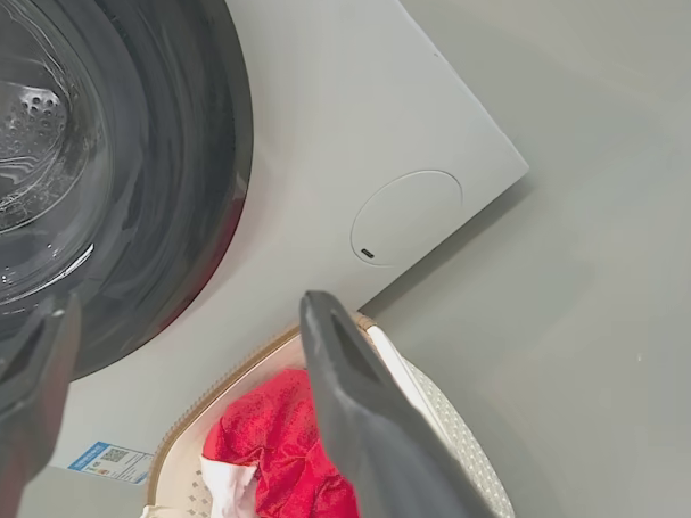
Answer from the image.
depth offset point x=312, y=474 relative to point x=167, y=126	0.07 m
point x=520, y=82 vs point x=660, y=253 nearer camera	Point x=660, y=253
dist point x=660, y=253 to point x=312, y=474	0.33 m
which farther point x=680, y=131 vs point x=396, y=285	Point x=396, y=285
lens-to-point x=496, y=24 distance	0.76 m
point x=167, y=126 / point x=496, y=24 distance	0.51 m
